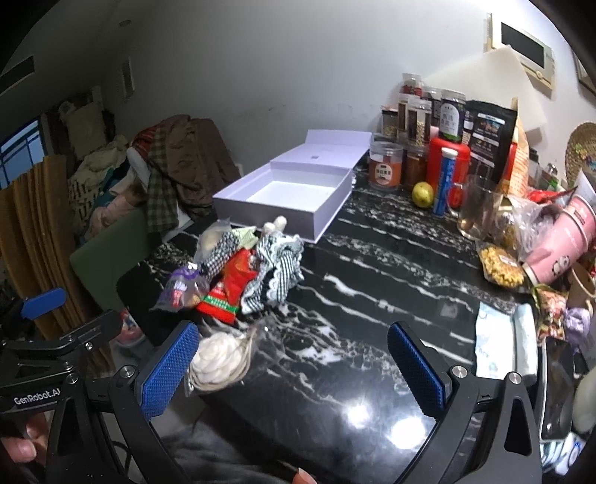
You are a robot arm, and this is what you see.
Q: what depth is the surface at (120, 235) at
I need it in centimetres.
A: 86.1 cm.
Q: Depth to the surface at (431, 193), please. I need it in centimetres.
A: 41.1 cm.
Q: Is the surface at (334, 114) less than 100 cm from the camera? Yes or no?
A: Yes.
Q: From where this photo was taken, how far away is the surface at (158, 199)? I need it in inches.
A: 30.5 in.
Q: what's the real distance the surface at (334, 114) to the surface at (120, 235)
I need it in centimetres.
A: 106.1 cm.
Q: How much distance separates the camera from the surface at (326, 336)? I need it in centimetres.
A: 24.4 cm.
